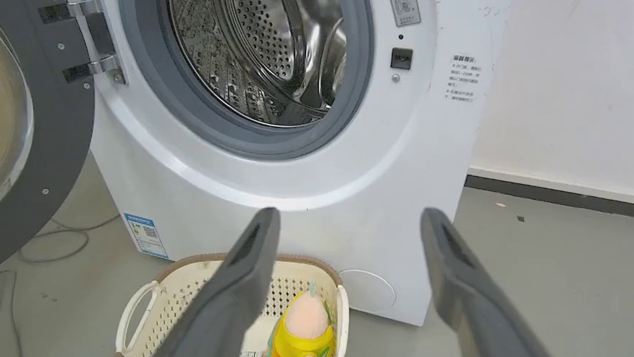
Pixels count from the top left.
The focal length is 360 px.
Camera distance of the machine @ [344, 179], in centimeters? It's roughly 50.5 cm from the lens.
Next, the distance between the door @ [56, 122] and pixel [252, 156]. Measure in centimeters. Just about 25.7 cm.
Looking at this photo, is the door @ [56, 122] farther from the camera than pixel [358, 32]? Yes
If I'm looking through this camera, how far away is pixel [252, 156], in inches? That's 21.5 in.
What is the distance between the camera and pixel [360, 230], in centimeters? 52.6 cm or so.
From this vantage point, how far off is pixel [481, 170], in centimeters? 94.7 cm, roughly.
